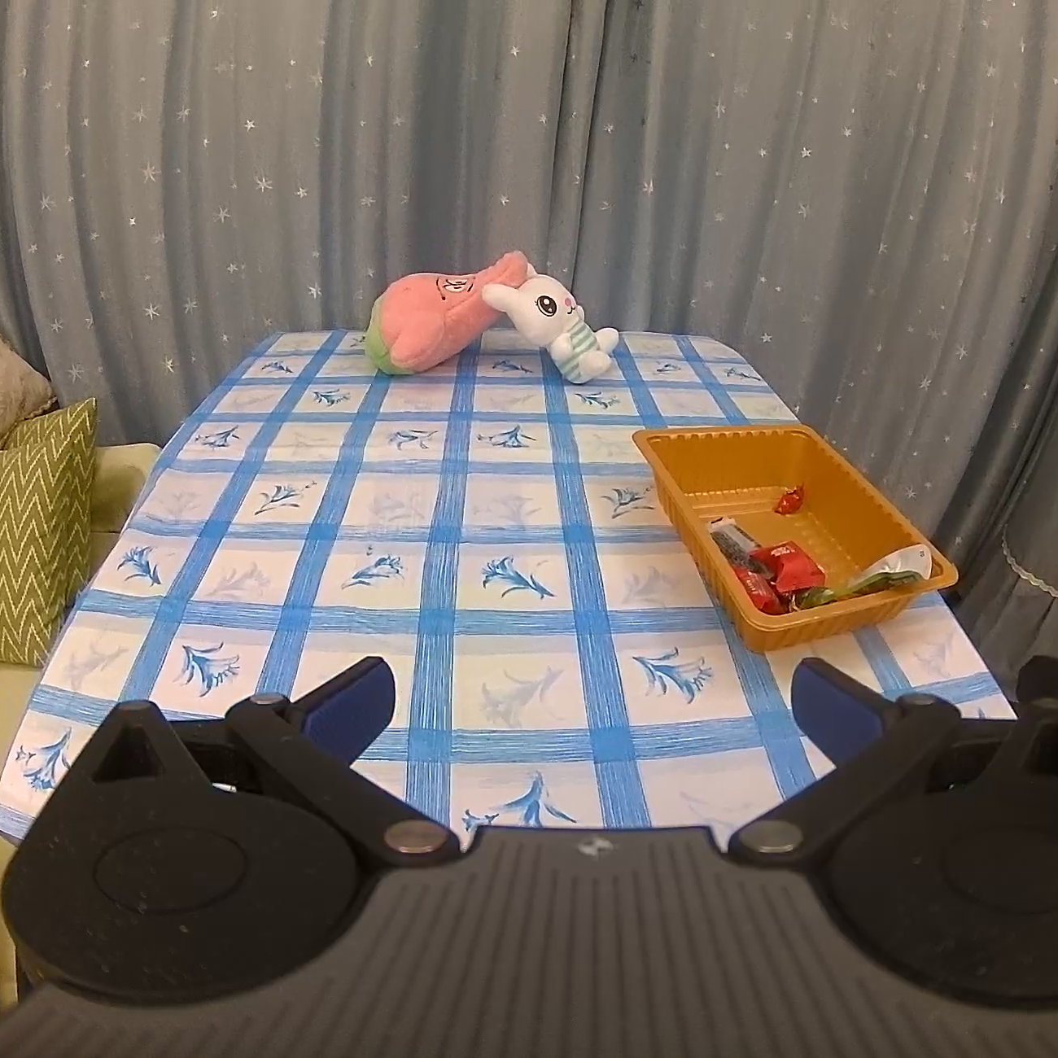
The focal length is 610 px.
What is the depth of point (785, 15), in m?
0.72
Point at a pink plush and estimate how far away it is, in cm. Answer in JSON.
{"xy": [427, 317], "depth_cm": 72.2}
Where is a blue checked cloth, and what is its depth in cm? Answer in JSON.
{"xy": [468, 523], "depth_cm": 54.3}
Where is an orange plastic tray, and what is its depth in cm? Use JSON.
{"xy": [721, 472], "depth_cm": 61.5}
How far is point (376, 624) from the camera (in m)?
0.43
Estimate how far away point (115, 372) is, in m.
0.92
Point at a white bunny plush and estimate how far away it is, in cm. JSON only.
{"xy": [539, 306], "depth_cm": 73.0}
